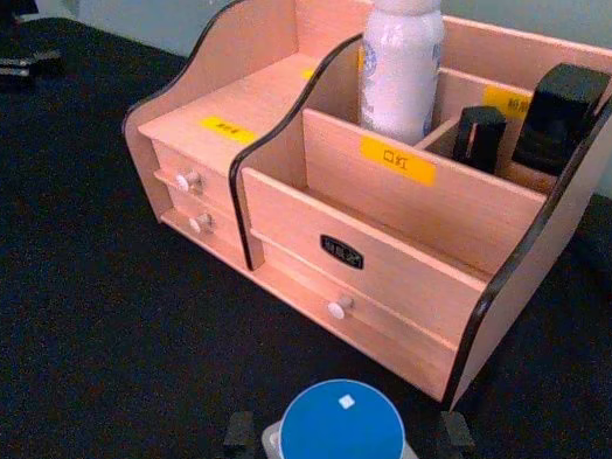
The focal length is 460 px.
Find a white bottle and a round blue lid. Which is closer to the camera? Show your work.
White bottle: pixel (404, 34), depth ≈ 23.7 cm
Round blue lid: pixel (342, 437), depth ≈ 19.4 cm
Comparison: 19.4 < 23.7
Answer: round blue lid
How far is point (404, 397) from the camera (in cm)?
26.8
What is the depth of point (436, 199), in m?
0.263
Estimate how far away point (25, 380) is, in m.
0.285
